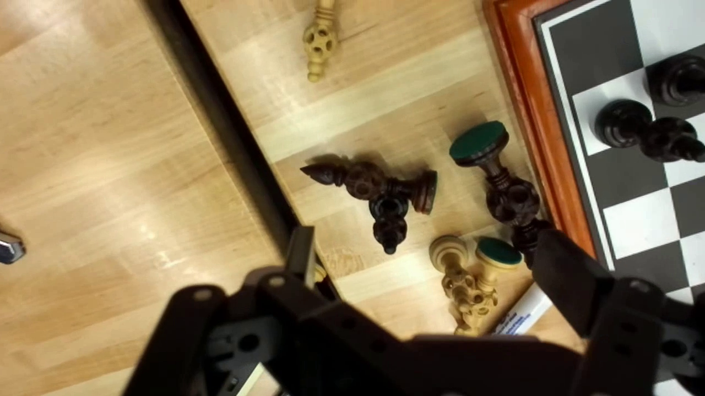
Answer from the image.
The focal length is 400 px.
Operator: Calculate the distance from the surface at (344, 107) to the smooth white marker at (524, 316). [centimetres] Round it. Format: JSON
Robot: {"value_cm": 20}
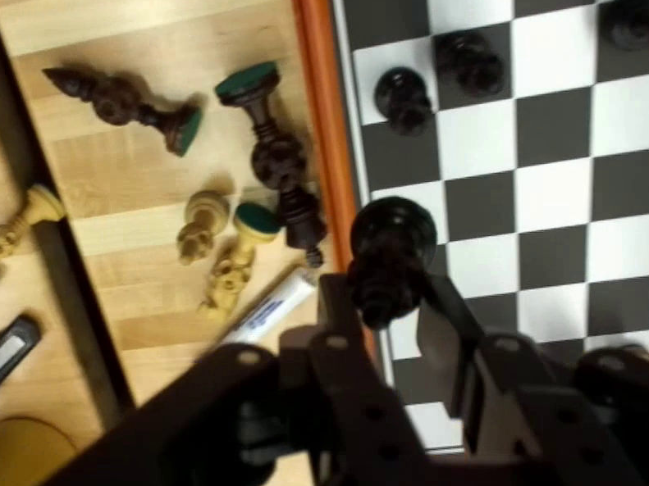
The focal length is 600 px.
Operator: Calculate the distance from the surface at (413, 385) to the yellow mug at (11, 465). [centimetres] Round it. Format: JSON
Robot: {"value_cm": 29}
